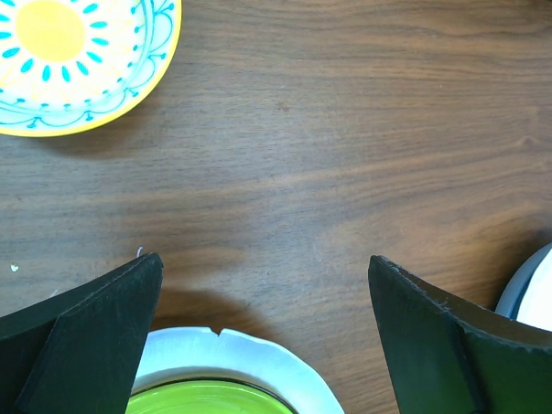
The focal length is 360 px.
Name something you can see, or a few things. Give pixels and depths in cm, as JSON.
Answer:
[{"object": "patterned bowl", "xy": [67, 46], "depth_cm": 18.5}]

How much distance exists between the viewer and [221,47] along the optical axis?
0.219 meters

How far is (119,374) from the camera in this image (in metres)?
0.111

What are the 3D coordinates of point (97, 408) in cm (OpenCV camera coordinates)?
(-4.9, 5.5, 9.8)

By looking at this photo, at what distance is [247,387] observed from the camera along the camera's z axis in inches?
7.51

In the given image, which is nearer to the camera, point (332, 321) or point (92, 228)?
point (92, 228)

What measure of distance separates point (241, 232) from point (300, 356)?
0.324 feet

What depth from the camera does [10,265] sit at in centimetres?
19.2

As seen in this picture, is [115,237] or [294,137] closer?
[115,237]

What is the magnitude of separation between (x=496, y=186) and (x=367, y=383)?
0.194 metres

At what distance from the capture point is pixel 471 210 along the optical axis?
289 millimetres

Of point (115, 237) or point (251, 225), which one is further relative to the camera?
point (251, 225)

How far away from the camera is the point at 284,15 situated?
0.230 meters

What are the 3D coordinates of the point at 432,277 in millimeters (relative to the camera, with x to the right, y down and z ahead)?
(125, 56, 281)

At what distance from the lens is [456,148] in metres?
0.281

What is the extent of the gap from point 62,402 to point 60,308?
0.070 feet

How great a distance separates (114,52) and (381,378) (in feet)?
0.930

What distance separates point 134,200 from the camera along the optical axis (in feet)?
0.687
